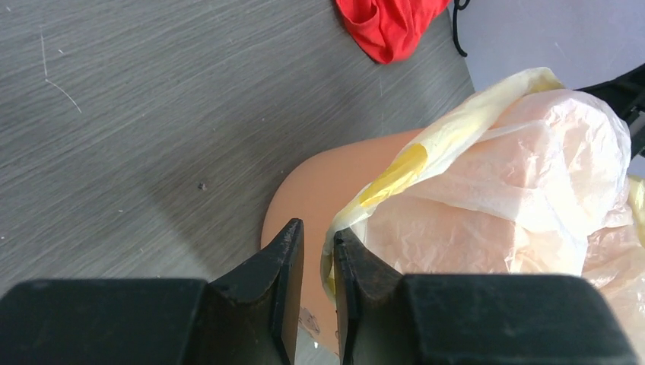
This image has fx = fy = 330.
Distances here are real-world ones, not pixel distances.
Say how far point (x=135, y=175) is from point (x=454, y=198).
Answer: About 24.3 cm.
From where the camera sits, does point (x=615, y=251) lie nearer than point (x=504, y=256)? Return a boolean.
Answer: False
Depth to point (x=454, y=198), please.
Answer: About 17.2 cm.
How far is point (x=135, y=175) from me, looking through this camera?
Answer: About 26.8 cm.
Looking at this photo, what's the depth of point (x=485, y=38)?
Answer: About 58.3 cm.
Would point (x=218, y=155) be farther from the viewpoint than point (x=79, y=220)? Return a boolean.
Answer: True
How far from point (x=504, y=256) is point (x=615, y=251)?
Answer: About 14.7 cm.
